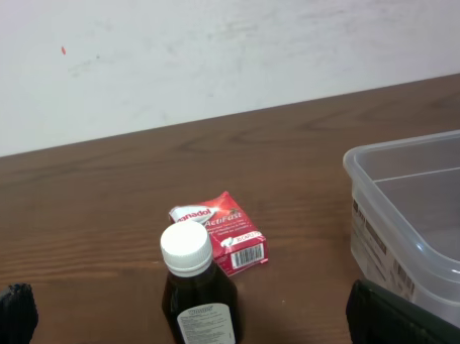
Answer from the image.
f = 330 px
So is the red packet at column 240, row 250 left of the fingers, or right of them?
Going by the photo, right.

The gripper tips — how far from the dark bottle at column 199, row 296? A rough figure will do.
118mm away.

How far ahead along the tool axis is the red packet at column 240, row 250 from the TCP? A rough figure will do.
Approximately 165mm.

